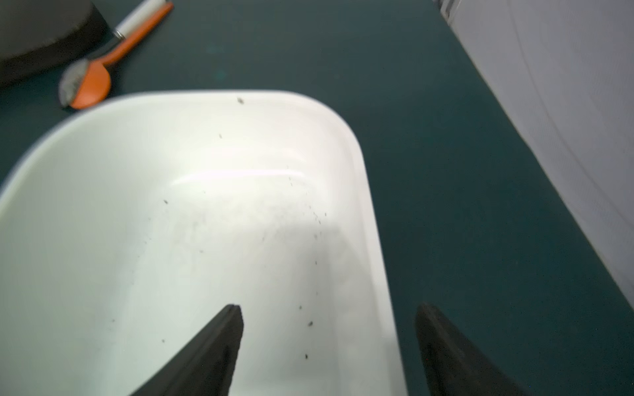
> What is the depth value of pixel 262,80? Measure in centimeters. Answer in JSON.
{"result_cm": 24.3}
> Pixel 483,346 or pixel 199,56, farther from camera? Answer in JSON.
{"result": "pixel 199,56"}
> Camera-to-pixel 179,78 range? Measure in centimeters. Answer in JSON.
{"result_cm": 23.5}
> Does the camera see pixel 539,146 from a shorter distance than pixel 269,371? Answer in JSON.
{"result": false}
> Not the pixel distance, the real one: how far is pixel 269,371 from pixel 179,78? Measure in centimeters. Answer in JSON.
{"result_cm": 26.4}
> Given 50 cm, is pixel 201,74 nearer the camera than that? Answer in JSON.
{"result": true}
> Calculate the distance from pixel 262,80 to pixel 201,74. Measure in centimeters. Answer in JSON.
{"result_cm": 6.4}
